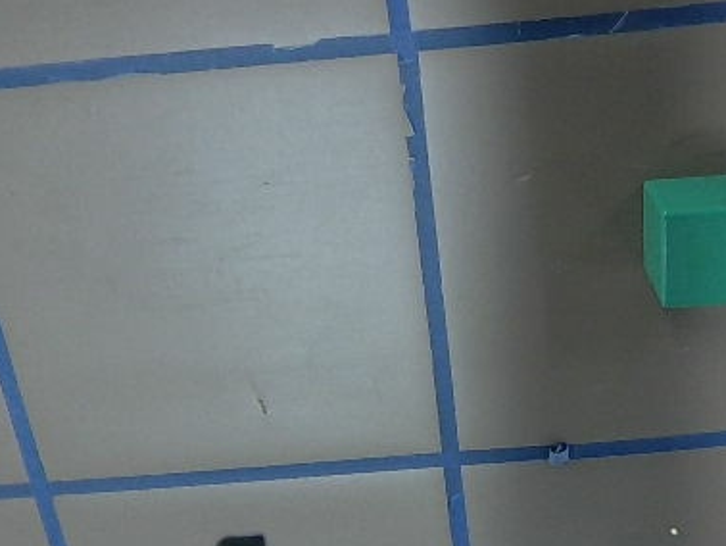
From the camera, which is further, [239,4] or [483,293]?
[483,293]

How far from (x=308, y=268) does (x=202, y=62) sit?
0.385 ft

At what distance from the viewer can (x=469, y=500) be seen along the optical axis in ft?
1.73

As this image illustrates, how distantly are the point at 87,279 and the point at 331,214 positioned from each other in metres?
0.14

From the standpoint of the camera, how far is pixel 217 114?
449 millimetres

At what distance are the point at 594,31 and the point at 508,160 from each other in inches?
2.98

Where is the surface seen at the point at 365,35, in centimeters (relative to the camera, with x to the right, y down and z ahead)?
(0.1, -11.4, 42.6)

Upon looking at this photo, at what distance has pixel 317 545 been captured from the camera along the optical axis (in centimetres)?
55.0

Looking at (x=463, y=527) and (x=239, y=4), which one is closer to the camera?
(x=239, y=4)

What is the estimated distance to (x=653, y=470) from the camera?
1.657 feet

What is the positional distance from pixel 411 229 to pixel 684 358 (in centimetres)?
16.6

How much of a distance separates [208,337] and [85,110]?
0.442ft

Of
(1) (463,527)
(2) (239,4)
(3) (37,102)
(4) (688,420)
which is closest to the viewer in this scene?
(2) (239,4)

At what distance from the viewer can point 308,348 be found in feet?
1.63

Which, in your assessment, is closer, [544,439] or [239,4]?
[239,4]

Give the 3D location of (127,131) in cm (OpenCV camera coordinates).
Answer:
(-11.7, -7.1, 45.8)

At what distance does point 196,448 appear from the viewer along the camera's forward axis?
1.742 ft

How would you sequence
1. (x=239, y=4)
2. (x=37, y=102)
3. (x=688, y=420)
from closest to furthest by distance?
(x=239, y=4)
(x=37, y=102)
(x=688, y=420)

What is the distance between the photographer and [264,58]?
0.44 meters

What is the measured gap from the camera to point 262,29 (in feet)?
1.41

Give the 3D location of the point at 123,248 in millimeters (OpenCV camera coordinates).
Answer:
(-124, -13, 485)

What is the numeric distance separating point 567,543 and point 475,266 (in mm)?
188

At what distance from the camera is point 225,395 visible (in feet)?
1.69
